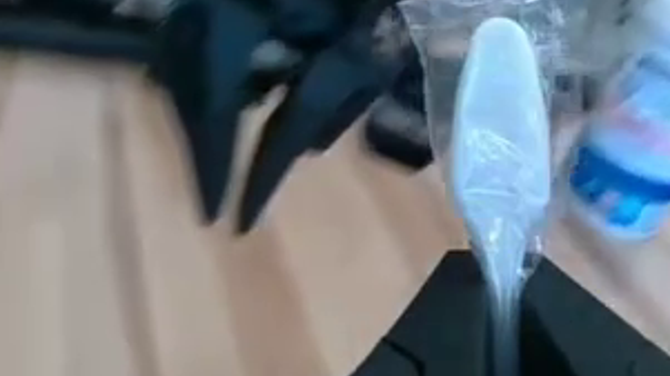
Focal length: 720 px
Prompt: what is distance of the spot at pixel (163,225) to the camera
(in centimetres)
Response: 48.2 cm.

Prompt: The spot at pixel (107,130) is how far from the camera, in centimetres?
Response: 55.1 cm.

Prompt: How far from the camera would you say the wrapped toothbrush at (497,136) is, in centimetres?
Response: 10.2 cm.

